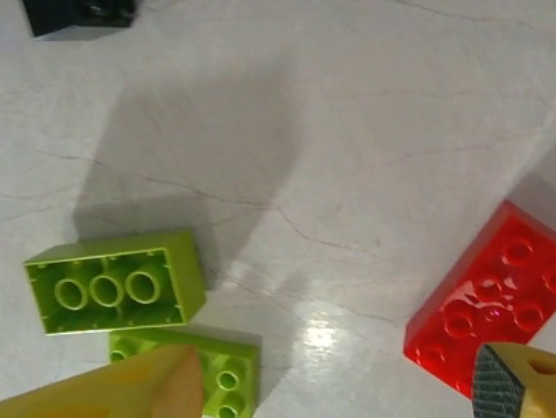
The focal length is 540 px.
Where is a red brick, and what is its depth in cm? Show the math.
Location: (497, 296)
Endpoints: (436, 377), (552, 229)
Size in the image = √((552 − 436)² + (377 − 229)²) = 188 px
True size ≈ 6.5 cm
Depth = focal length × true size ÷ size in the image = 540 × 6.5 ÷ 188 = 18.7 cm
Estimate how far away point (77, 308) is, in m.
0.211
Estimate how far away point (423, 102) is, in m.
0.187
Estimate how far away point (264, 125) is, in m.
0.200
